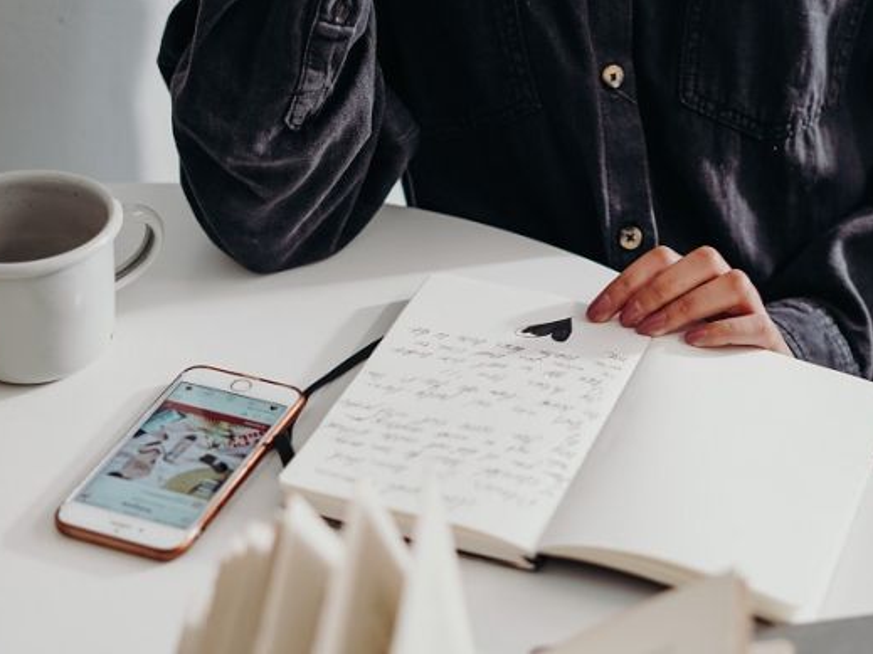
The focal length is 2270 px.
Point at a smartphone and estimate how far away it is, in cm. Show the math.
Position in the image: (179, 463)
Opposite edges: (84, 540), (276, 382)
Apparent size = sqrt((276 - 84)^2 + (540 - 382)^2) = 249 px
Actual size ≈ 11.7 cm
Distance from the camera = focal length * actual size / apparent size = 2270 * 11.7 / 249 = 106.7 cm
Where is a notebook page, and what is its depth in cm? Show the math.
Position in the image: (473, 409)
Opposite edges: (285, 479), (645, 342)
Apparent size = sqrt((645 - 285)^2 + (479 - 342)^2) = 385 px
Actual size ≈ 18.4 cm
Distance from the camera = focal length * actual size / apparent size = 2270 * 18.4 / 385 = 108.5 cm
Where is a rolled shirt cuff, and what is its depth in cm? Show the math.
Position in the image: (813, 335)
Opposite edges: (767, 303), (862, 375)
Apparent size = sqrt((862 - 767)^2 + (375 - 303)^2) = 119 px
Actual size ≈ 6.7 cm
Distance from the camera = focal length * actual size / apparent size = 2270 * 6.7 / 119 = 127.8 cm
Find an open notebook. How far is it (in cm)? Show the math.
Position in the image: (604, 446)
Opposite edges: (342, 400), (862, 486)
Apparent size = sqrt((862 - 342)^2 + (486 - 400)^2) = 527 px
Actual size ≈ 24.7 cm
Distance from the camera = focal length * actual size / apparent size = 2270 * 24.7 / 527 = 106.4 cm
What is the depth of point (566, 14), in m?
1.29
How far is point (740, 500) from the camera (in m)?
1.03
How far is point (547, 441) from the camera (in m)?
1.06
